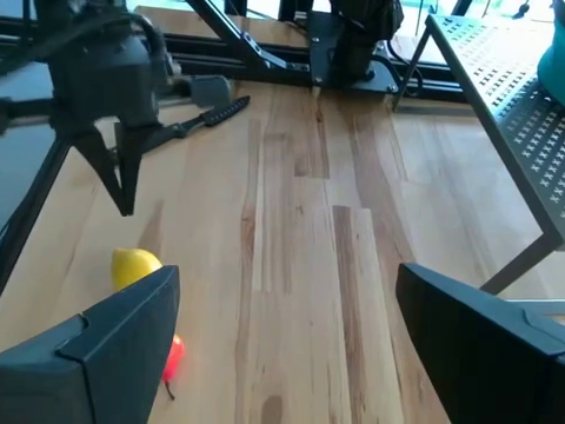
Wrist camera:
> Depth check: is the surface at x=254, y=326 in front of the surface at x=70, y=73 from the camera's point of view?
Nope
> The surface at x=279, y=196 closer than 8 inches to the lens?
Nope
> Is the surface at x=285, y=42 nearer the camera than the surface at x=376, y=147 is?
Nope
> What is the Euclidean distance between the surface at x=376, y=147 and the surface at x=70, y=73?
15.2 inches or so.
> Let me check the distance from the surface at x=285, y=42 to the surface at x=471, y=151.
About 13.3 inches, straight-line.
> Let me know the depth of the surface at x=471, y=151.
Close to 21.2 inches.
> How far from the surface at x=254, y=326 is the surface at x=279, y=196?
I get 6.2 inches.
